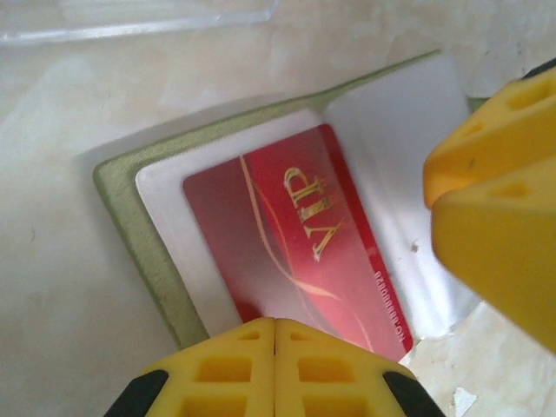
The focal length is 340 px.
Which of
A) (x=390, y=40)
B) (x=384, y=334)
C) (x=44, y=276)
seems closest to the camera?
(x=44, y=276)

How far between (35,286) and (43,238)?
0.039ft

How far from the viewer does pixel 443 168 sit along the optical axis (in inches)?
3.24

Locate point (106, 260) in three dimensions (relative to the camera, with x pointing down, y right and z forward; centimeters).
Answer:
(1.3, -4.5, 9.1)

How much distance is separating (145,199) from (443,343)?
134 millimetres

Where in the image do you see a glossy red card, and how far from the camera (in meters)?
(287, 235), 0.099 meters

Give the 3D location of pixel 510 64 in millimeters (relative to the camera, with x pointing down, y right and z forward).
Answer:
(-81, 131, 186)

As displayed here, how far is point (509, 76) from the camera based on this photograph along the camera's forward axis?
0.185 m

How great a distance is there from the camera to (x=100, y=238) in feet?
0.299

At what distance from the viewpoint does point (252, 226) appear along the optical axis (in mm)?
95

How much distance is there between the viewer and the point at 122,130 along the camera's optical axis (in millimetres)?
96

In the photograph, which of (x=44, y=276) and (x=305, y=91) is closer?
(x=44, y=276)

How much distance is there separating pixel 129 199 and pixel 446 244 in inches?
2.94

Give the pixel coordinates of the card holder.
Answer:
(117, 186)

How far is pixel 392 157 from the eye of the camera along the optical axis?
122 millimetres

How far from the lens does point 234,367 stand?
2.81 inches

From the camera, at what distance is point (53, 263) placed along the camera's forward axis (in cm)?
8.6

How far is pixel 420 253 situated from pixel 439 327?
0.100 ft

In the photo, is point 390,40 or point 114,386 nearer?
point 114,386
